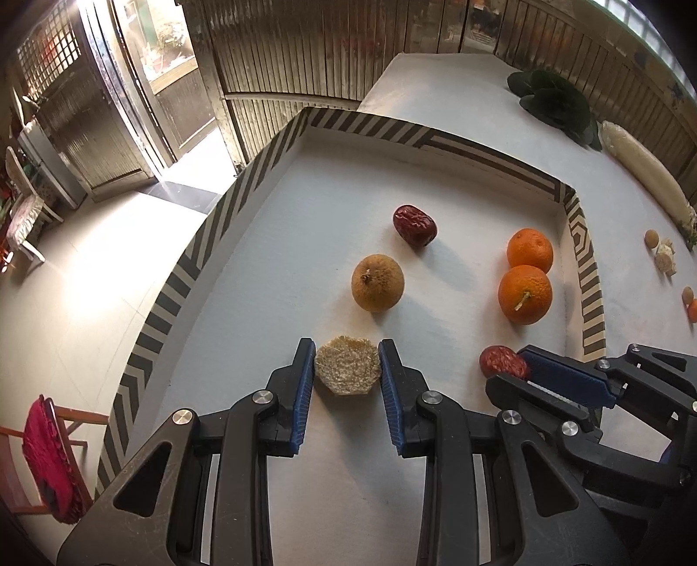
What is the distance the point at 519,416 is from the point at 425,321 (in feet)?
0.252

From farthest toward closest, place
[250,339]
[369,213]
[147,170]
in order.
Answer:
[147,170]
[369,213]
[250,339]

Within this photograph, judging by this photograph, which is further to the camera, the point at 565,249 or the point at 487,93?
the point at 487,93

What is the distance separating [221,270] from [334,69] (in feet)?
2.251

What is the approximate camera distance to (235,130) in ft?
2.844

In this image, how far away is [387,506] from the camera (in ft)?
0.309

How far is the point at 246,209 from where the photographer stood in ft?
0.506

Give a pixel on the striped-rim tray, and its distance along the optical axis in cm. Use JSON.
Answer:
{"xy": [261, 170], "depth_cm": 15.3}

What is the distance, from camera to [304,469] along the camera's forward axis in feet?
0.340

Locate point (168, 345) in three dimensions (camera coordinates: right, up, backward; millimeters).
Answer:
(-91, -32, -114)

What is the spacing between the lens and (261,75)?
0.617 m

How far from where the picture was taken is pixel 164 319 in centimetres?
10.8

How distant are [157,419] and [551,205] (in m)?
0.306

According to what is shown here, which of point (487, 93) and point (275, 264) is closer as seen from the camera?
point (275, 264)

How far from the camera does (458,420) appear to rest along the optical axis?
2.60 inches

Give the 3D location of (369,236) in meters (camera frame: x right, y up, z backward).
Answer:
(0.015, 0.029, -0.158)

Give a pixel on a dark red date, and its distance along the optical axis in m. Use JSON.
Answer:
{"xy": [414, 225], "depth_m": 0.143}

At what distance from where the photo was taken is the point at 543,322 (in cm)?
13.2

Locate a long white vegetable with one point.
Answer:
(645, 170)

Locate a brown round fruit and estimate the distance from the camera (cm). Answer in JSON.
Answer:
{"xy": [377, 283], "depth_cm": 11.9}

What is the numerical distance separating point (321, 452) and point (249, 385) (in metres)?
0.048
